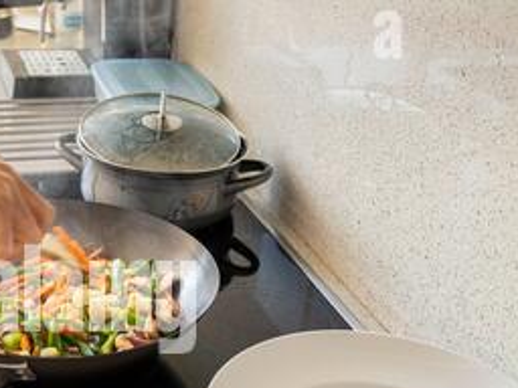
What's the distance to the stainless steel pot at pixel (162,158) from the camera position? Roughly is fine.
approximately 1.48 m
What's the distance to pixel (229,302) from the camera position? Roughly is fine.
approximately 1.40 m
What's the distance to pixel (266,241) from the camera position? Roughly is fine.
approximately 1.54 m
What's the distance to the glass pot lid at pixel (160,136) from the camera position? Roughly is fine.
approximately 1.50 m
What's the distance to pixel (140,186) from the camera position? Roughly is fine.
approximately 1.46 m
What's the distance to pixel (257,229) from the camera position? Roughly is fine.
approximately 1.57 m
